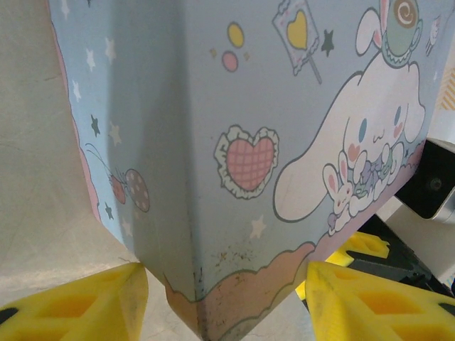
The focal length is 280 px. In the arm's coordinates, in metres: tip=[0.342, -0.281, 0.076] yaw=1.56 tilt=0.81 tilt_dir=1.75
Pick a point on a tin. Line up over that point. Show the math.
Tin: pixel (213, 107)
Where the gripper would land: (225, 276)
Offset right in the picture ≈ -0.018 m
Offset up in the picture ≈ 0.058 m
Picture right, in the arm's axes = (cos(yaw), sin(yaw)) = (cos(1.56), sin(1.56)) = (0.011, 1.000)
Picture up, in the arm's axes = (-sin(yaw), cos(yaw)) = (-1.000, 0.011)
Move = offset right × picture right + offset up × picture up = -0.018 × (0.011, 1.000) + 0.058 × (-1.000, 0.011) = (-0.058, -0.017) m
Target = tip + move = (0.342, -0.281) + (-0.058, -0.017) = (0.284, -0.298) m
Distance to move = √((-0.058)² + (-0.017)²) = 0.060 m
Lined up already (within 0.02 m)? 0.060 ≥ 0.02, so no
